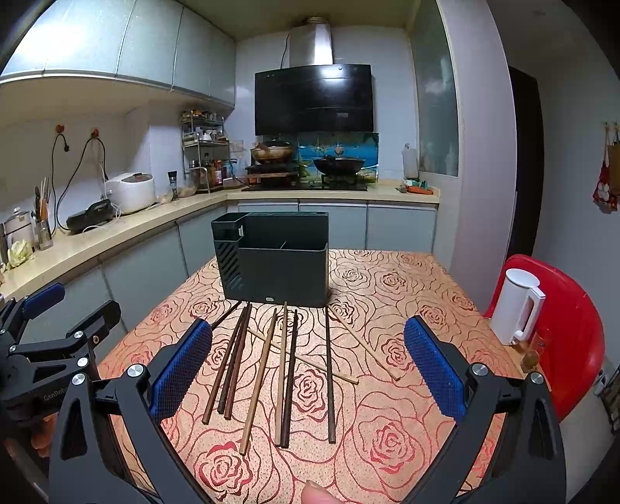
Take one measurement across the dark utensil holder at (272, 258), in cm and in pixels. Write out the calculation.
Real span: about 16.9 cm
Opposite edges: (270, 213), (270, 302)
Apparent span = 302 - 213 = 89 px
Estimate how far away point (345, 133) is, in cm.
156.0
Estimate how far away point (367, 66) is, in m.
1.231
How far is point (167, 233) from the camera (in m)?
0.879
